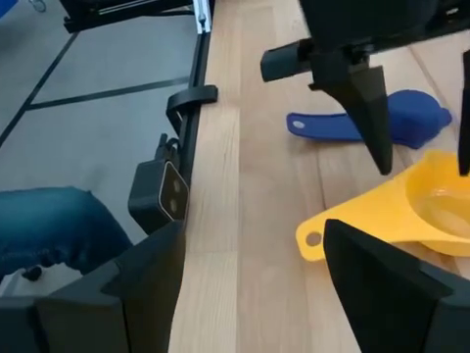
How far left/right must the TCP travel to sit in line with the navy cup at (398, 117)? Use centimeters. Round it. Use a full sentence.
The lateral move that lines the hand up with the navy cup at (398, 117) is 13 centimeters to the right.
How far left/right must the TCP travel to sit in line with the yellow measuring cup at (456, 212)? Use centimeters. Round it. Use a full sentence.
The lateral move that lines the hand up with the yellow measuring cup at (456, 212) is 15 centimeters to the right.
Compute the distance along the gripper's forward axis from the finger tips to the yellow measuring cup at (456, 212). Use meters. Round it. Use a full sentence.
The approach-axis offset between the TCP and the yellow measuring cup at (456, 212) is 0.09 meters.
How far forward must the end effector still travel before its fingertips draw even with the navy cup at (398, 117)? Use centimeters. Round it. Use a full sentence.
Measured along the approach axis, the fingertips are short of the navy cup at (398, 117) by 16 centimeters.
